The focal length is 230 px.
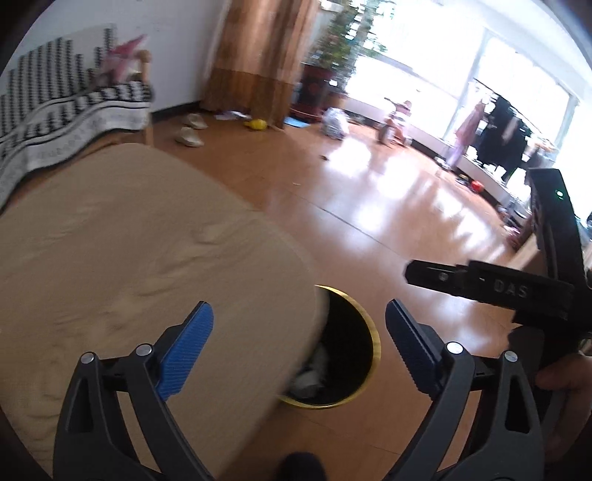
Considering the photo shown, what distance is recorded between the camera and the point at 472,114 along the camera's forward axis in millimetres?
1448

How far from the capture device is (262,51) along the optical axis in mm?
1352

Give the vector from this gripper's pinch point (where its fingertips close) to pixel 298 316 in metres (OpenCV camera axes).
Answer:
(0.001, 0.034, 0.067)

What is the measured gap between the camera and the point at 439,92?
6.610ft

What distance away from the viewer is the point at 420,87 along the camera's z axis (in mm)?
2089

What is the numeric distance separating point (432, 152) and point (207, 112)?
275.0 centimetres

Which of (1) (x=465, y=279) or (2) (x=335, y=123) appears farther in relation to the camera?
(2) (x=335, y=123)

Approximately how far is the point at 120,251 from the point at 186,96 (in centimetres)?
203.5

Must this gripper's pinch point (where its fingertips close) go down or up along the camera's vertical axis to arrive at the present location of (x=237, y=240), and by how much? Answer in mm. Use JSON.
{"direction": "up", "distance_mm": 34}

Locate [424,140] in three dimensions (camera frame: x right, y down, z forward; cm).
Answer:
(168.2, -131.7, 246.4)

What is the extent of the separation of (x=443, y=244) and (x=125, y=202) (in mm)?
1461

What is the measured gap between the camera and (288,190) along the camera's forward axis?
112.0cm

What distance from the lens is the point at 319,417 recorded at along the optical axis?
0.459 metres

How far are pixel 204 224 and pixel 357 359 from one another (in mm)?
408

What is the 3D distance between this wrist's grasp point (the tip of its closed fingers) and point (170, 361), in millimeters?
81

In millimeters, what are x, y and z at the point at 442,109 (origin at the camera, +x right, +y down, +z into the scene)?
(1874, -1676, 2125)

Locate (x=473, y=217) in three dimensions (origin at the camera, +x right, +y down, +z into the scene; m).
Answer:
(1.679, -0.212, 1.678)

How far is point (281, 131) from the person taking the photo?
1705mm

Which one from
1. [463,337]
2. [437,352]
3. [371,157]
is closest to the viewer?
[437,352]

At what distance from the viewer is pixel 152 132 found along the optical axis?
1295 millimetres

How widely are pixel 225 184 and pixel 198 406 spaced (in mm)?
1032

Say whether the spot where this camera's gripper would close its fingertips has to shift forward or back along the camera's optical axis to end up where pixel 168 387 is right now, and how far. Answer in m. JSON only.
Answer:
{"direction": "back", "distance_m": 0.073}

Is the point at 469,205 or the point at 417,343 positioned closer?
the point at 417,343

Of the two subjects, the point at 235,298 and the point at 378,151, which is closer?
the point at 235,298

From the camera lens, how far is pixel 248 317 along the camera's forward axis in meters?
0.185

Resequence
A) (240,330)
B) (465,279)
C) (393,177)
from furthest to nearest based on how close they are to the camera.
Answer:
(393,177) → (240,330) → (465,279)

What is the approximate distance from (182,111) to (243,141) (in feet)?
2.742
